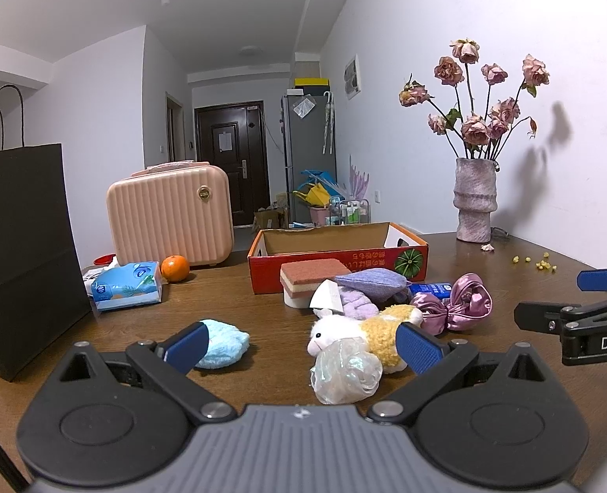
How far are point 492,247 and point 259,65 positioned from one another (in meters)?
4.59

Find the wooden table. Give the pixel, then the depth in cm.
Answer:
(234, 304), 48.1 cm

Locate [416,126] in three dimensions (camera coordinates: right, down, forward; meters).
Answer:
(0.589, -0.630, 1.369)

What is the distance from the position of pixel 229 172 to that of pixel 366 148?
121.89 inches

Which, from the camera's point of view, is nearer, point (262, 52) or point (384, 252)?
point (384, 252)

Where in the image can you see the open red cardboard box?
(342,256)

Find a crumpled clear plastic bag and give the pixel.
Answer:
[344,376]

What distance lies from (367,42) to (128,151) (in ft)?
7.64

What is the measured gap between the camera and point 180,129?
371.3 centimetres

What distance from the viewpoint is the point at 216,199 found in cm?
62.8

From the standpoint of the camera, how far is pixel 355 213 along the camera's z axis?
216.3 cm

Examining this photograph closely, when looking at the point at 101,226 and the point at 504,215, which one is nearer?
the point at 504,215

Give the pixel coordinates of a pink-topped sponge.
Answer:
(313, 278)

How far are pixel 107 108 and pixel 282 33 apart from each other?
2.21m

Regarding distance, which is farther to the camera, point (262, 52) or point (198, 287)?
point (262, 52)

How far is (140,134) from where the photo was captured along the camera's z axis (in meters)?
2.38

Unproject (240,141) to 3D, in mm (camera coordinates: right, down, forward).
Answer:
(-1035, -1743, 4585)

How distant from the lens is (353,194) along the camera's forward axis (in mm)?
2682

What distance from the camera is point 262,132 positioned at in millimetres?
4595

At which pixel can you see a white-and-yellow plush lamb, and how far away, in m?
(359,329), 0.293 m

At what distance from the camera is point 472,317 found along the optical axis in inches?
12.58

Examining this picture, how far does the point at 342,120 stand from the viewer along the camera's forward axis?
269.8 centimetres
